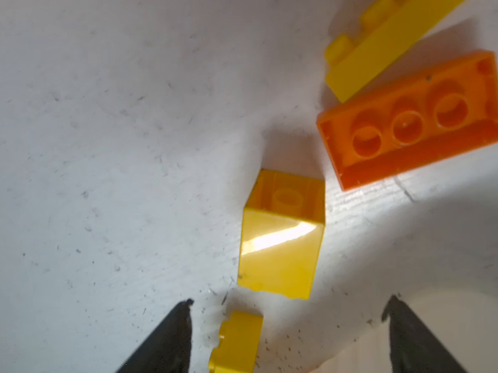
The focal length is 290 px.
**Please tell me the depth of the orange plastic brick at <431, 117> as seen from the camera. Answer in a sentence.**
The orange plastic brick at <431, 117> sits 10.9 centimetres from the camera.

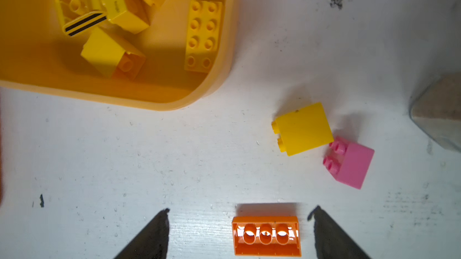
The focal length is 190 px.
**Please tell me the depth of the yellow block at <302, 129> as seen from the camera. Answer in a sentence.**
The yellow block at <302, 129> sits 15.1 centimetres from the camera.

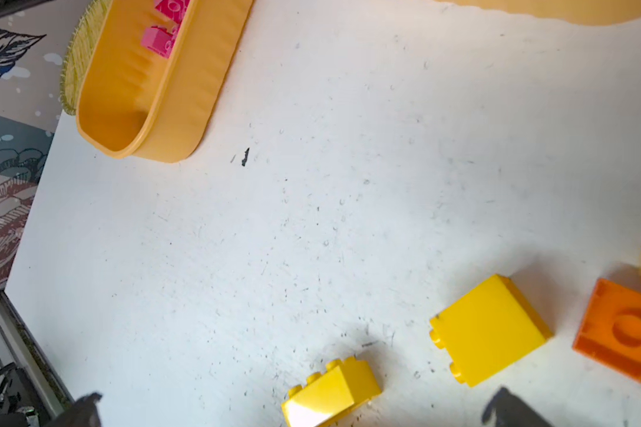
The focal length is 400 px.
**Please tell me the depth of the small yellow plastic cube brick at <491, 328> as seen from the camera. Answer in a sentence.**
The small yellow plastic cube brick at <491, 328> sits 17.6 centimetres from the camera.

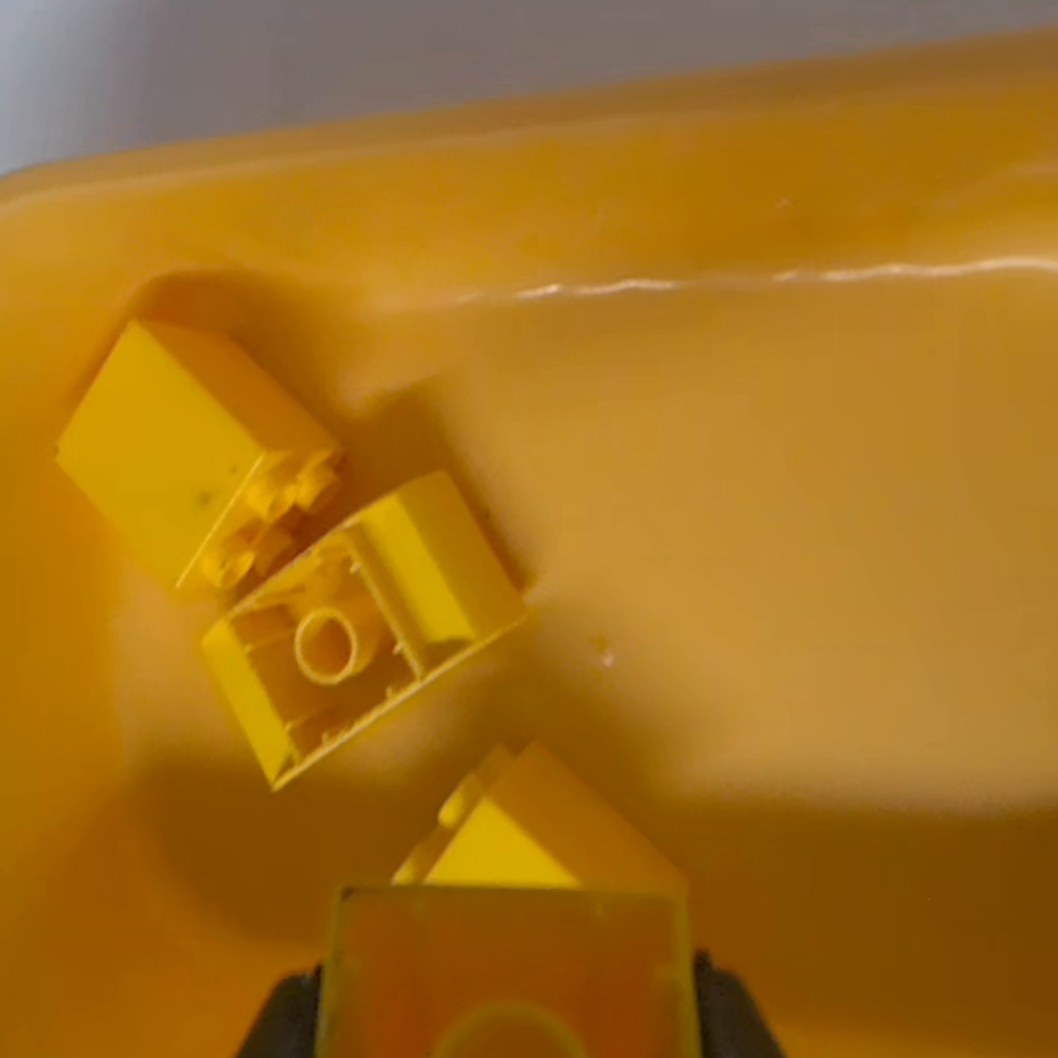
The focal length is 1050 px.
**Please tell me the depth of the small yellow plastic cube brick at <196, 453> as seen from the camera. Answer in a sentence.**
The small yellow plastic cube brick at <196, 453> sits 19.4 centimetres from the camera.

